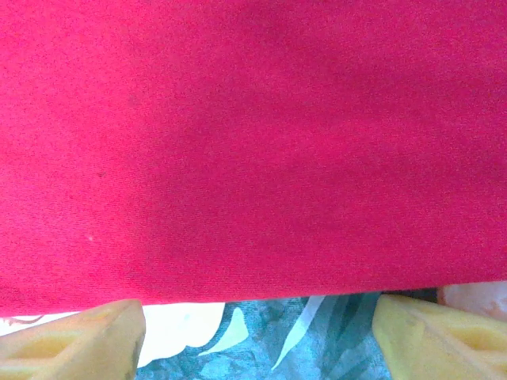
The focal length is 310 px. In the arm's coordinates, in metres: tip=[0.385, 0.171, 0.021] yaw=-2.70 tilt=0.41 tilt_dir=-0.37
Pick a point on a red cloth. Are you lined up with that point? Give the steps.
Red cloth: at (208, 150)
Spot straight below the gripper: (265, 303)
Error right in the picture ≈ -0.017 m
Error up in the picture ≈ 0.048 m
Picture right, in the arm's axes = (cos(yaw), sin(yaw)) = (cos(-2.70), sin(-2.70)) = (-0.904, -0.427)
Picture up, in the arm's axes = (-sin(yaw), cos(yaw)) = (0.427, -0.904)
Move = error right · picture right + error up · picture up = -0.017 · (-0.904, -0.427) + 0.048 · (0.427, -0.904) = (0.036, -0.036) m
Target = tip + move = (0.385, 0.171) + (0.036, -0.036) = (0.421, 0.135) m
Distance to move = √(0.036² + (-0.036)²) = 0.051 m
Lined up (within 0.02 m)? 0.051 ≥ 0.02, so no
